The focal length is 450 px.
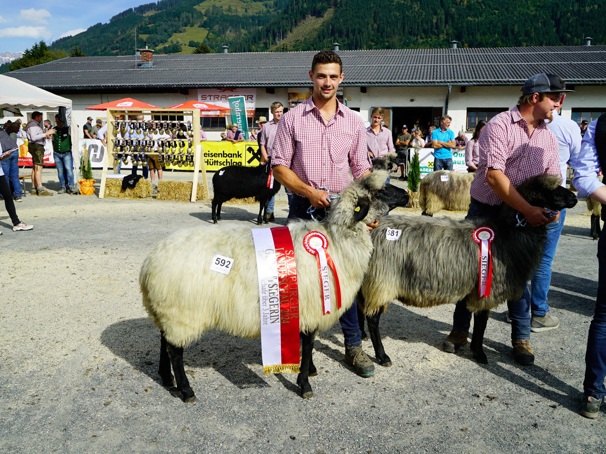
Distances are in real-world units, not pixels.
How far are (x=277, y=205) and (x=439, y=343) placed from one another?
27.7 ft

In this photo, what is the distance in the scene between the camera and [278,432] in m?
2.94

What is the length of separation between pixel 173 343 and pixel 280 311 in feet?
2.62

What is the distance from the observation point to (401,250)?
3841 mm

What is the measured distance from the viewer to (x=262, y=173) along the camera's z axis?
9.67m

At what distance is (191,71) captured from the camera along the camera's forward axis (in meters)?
28.6

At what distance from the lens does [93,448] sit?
9.04 ft

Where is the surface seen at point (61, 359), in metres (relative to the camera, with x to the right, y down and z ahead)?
(-2.11, 1.15, 3.89)

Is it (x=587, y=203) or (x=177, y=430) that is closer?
(x=177, y=430)

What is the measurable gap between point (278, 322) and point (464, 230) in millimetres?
1810

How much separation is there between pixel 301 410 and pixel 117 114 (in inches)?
503

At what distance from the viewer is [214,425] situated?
9.87ft

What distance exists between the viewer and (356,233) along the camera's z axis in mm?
3432

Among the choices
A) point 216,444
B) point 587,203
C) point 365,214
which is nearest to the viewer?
point 216,444

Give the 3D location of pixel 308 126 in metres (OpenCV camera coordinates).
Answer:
(0.04, -0.80, 3.53)

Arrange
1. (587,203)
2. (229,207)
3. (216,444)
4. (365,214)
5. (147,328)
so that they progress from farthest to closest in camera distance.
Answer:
(229,207), (587,203), (147,328), (365,214), (216,444)

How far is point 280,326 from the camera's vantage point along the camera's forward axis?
3.23m

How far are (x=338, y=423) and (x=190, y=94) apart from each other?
25.2 metres

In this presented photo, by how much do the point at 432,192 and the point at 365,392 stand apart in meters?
6.98

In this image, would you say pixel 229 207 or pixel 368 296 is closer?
pixel 368 296

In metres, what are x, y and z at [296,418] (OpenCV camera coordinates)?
(-0.04, 1.33, 3.09)

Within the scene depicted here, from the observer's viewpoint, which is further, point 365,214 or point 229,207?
point 229,207

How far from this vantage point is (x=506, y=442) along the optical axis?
2826 mm
